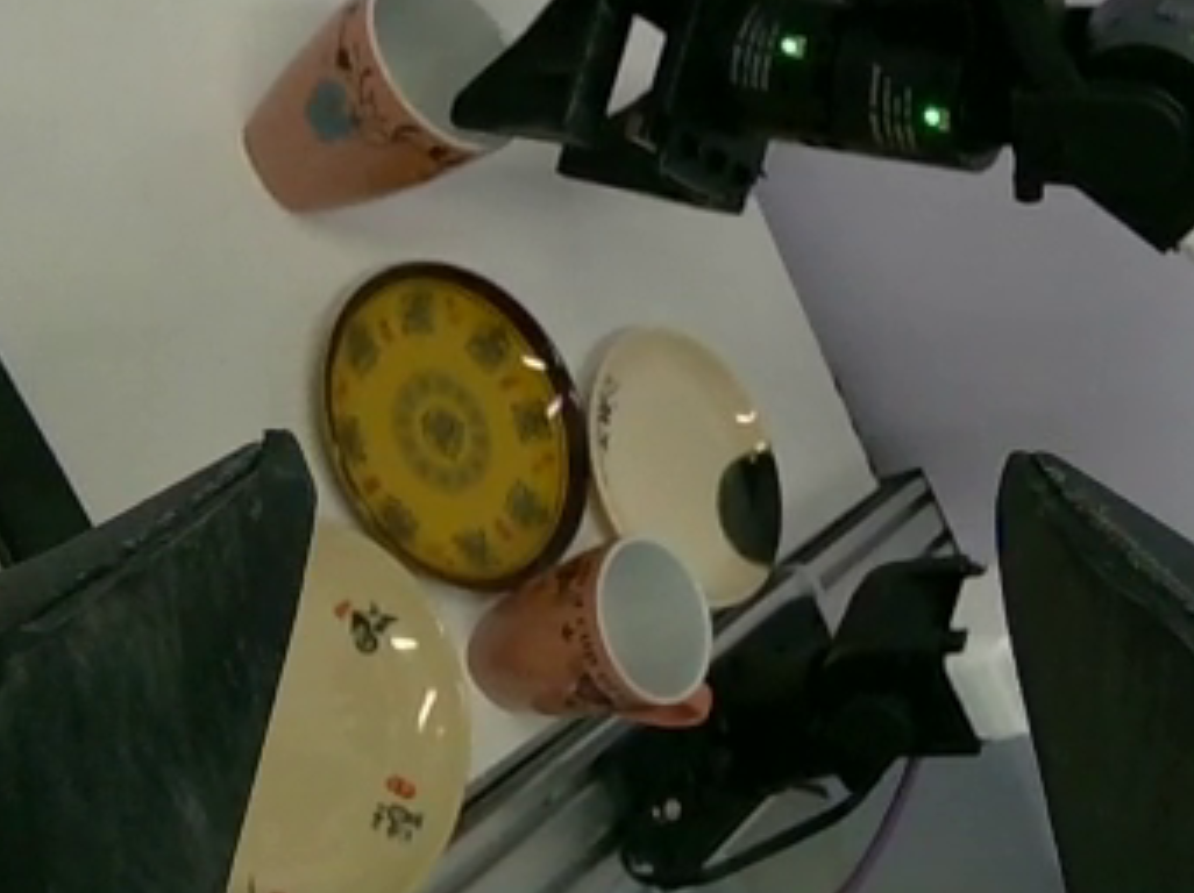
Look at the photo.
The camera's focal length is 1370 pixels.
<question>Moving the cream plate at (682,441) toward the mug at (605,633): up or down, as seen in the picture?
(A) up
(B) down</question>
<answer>B</answer>
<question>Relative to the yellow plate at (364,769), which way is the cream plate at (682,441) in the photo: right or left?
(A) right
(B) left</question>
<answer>A</answer>
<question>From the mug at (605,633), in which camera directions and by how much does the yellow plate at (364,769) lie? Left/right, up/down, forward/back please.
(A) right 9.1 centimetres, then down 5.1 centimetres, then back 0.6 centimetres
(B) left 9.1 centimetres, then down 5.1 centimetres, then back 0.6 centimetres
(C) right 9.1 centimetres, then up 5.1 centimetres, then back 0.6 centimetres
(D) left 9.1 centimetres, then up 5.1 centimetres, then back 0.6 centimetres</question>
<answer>B</answer>
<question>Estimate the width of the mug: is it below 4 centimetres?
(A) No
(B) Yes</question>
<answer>A</answer>
